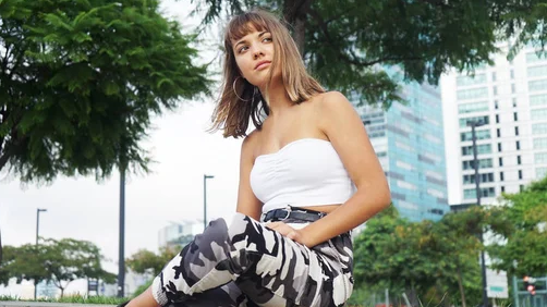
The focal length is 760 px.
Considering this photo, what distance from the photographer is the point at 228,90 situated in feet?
11.9

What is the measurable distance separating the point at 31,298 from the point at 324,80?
5.04 meters

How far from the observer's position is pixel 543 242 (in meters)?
32.6

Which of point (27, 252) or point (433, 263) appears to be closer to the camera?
point (433, 263)

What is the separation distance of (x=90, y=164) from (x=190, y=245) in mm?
10348

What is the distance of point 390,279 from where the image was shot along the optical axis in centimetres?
3701

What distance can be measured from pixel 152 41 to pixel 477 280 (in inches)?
1521

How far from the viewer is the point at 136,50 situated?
34.8 ft

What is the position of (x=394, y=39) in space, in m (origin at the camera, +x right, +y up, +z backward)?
(1.68, 1.57, -10.43)

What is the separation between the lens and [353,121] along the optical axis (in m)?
3.14

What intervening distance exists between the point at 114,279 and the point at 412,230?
17961 millimetres

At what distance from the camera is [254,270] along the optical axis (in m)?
2.70

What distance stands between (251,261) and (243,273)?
9 cm

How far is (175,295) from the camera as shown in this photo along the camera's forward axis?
2758mm

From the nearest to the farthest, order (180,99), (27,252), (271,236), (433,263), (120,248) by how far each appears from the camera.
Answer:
(271,236) < (180,99) < (120,248) < (433,263) < (27,252)

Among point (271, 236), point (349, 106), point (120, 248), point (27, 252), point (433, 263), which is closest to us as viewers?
point (271, 236)

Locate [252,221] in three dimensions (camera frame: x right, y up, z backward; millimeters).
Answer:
(-74, -239, -2656)

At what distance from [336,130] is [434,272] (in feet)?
105

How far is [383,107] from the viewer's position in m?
12.4

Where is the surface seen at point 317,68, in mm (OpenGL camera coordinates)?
(614, 1190, -10530)

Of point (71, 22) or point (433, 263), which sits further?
point (433, 263)

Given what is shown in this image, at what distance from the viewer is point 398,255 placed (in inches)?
1397

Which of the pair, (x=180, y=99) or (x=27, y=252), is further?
(x=27, y=252)
